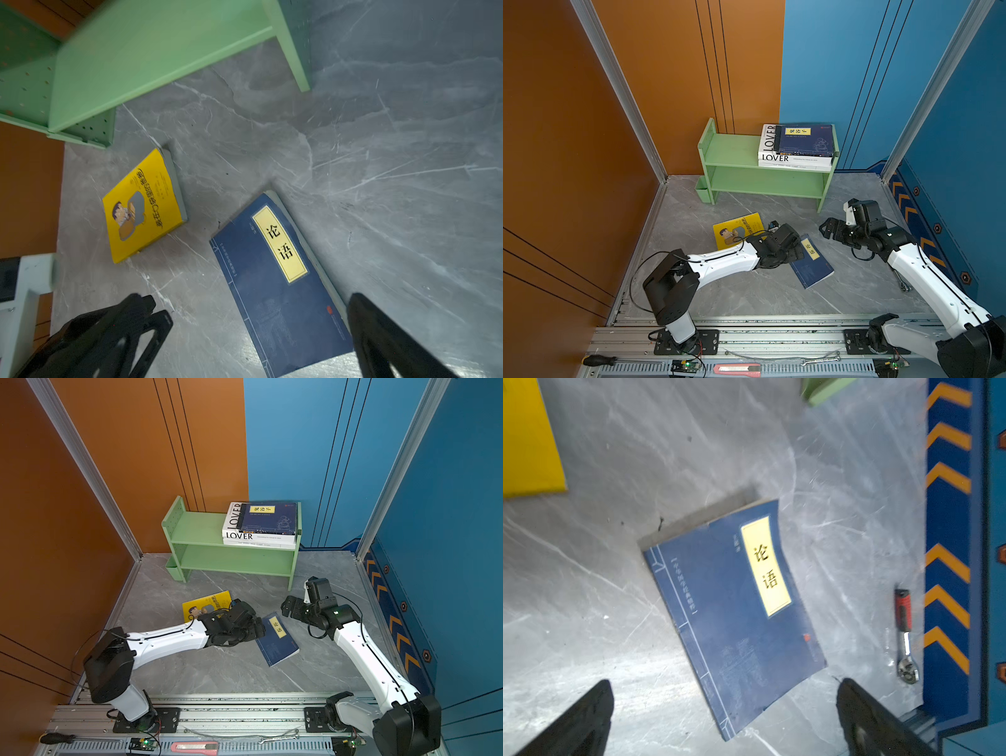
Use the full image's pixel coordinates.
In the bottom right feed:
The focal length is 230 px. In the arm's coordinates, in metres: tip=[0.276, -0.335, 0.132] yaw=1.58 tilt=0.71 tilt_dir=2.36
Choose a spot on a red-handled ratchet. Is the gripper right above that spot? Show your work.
Red-handled ratchet: pixel (904, 629)
Going straight down, the gripper lands at: (650, 627)
Offset right in the image ≈ 0.413 m
Offset up in the image ≈ -0.054 m
Image right, in the arm's axes = (cos(yaw), sin(yaw)) = (cos(1.58), sin(1.58)) = (-0.009, 1.000)
Image up, in the arm's axes = (-sin(yaw), cos(yaw)) = (-1.000, -0.009)
Move = offset right * image right + offset up * image up = 0.413 * (-0.009, 1.000) + (-0.054) * (-1.000, -0.009) = (0.050, 0.413) m
Target = tip + move = (0.276, -0.335) + (0.050, 0.413) = (0.326, 0.078) m
Distance to move = sqrt(0.050^2 + 0.413^2) = 0.416 m
Lined up (within 0.02 m)? 0.416 >= 0.02, so no
